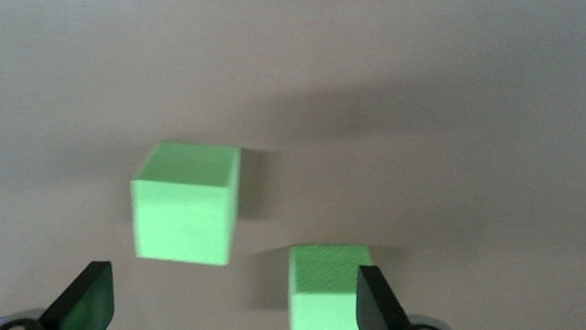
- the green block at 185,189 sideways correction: Left by 0.04 m.
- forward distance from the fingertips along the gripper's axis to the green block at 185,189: 0.09 m.
